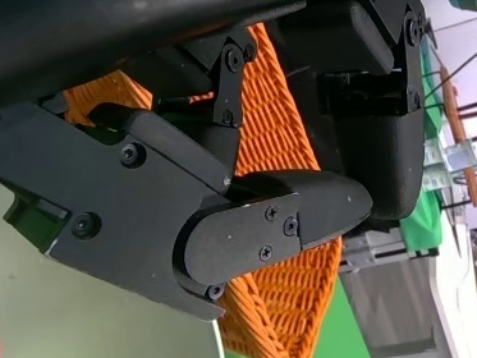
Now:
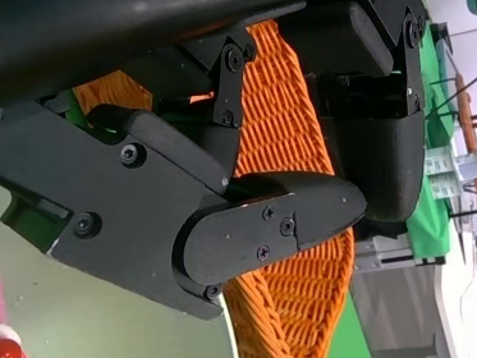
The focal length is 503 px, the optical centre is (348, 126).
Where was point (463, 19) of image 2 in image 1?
[445, 13]
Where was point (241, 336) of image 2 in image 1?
[228, 327]
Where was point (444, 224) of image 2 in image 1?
[435, 216]
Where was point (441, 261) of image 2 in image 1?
[435, 252]
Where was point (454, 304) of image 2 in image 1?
[451, 297]
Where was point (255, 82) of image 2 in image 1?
hidden
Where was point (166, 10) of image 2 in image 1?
on the gripper
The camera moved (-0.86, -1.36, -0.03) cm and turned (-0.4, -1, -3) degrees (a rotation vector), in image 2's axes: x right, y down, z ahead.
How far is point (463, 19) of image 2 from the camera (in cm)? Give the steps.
In image 1: (445, 13)
Lens distortion: small
With the camera's turn undone = (445, 13) rotated by (0.4, 1, 3) degrees = (460, 14)
Disparity in y = 14 - 19 = -5 px, too small to triangulate
Depth by eye: about 187.0 cm
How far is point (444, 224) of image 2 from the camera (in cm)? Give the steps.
In image 1: (435, 216)
Lens distortion: small
With the camera's turn undone = (435, 216) rotated by (0.4, 1, 3) degrees = (439, 217)
Disparity in y = 217 - 224 = -7 px, too small to triangulate
Depth by eye: about 105.5 cm
